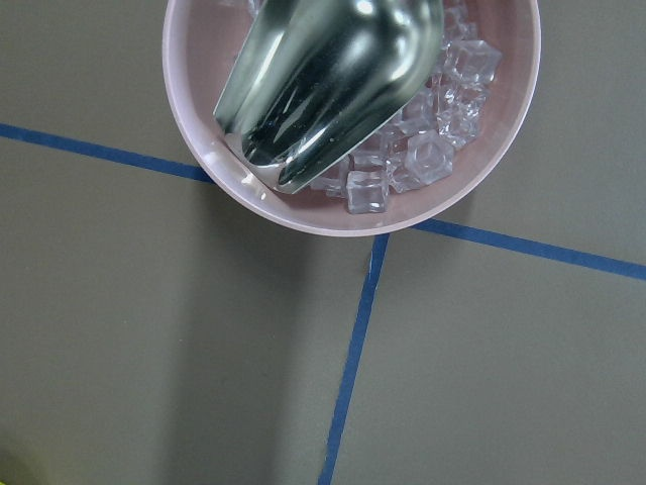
<question>What's the distance to point (54, 24) from the camera position?</question>
<answer>35.7 cm</answer>
<question>Say how far point (589, 310) is from the pink bowl at pixel (212, 172).</question>
<answer>28.2 cm</answer>
<question>Let me know the depth of point (506, 425).</question>
<answer>34.8 cm</answer>
<question>Looking at this photo, what's the depth of the pink bowl at pixel (212, 172)?</question>
<answer>25.6 cm</answer>
<question>Please report the distance between the lens and point (249, 384).</question>
<answer>36.1 cm</answer>
<question>Find the depth of point (37, 164).</question>
<answer>36.5 cm</answer>
<question>how far between point (37, 164) and point (506, 425)</question>
<answer>41.1 cm</answer>
